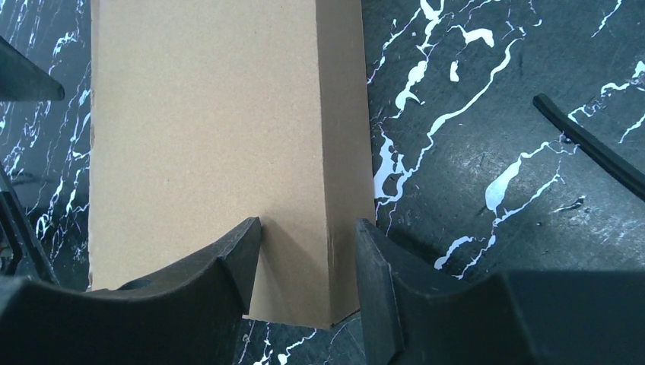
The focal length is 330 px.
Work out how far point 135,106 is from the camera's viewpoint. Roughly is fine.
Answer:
Close to 0.21 m.
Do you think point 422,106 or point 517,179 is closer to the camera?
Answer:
Point 517,179 is the nearer one.
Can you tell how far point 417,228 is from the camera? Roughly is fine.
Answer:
Approximately 0.18 m.
